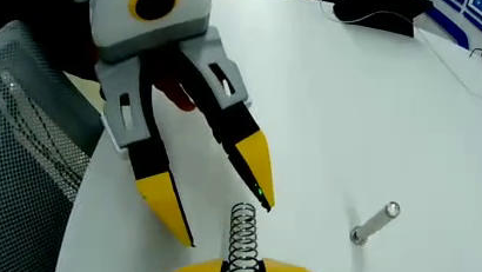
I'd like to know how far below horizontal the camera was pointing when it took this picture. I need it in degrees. 50 degrees.
